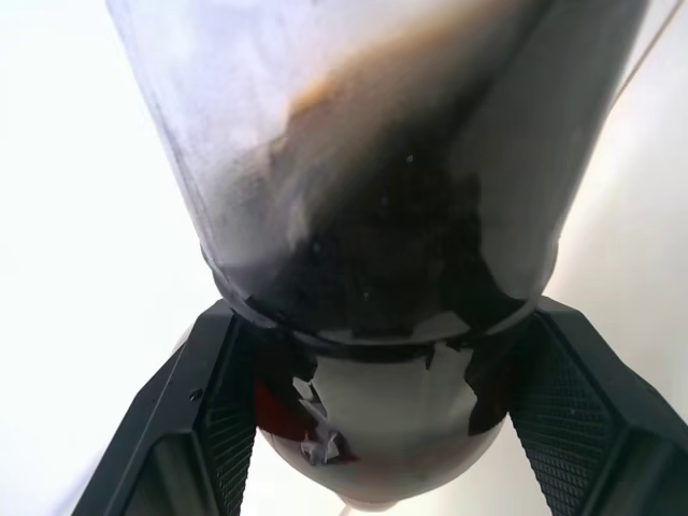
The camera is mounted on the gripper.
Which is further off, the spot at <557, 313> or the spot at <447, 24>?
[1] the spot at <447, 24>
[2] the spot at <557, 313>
[2]
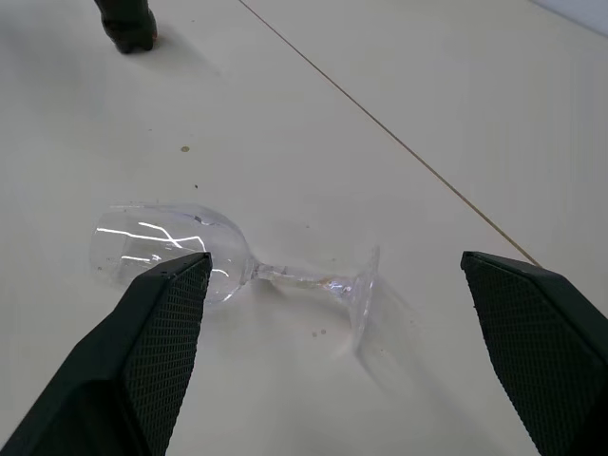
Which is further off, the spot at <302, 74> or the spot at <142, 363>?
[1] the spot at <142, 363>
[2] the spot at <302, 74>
[2]
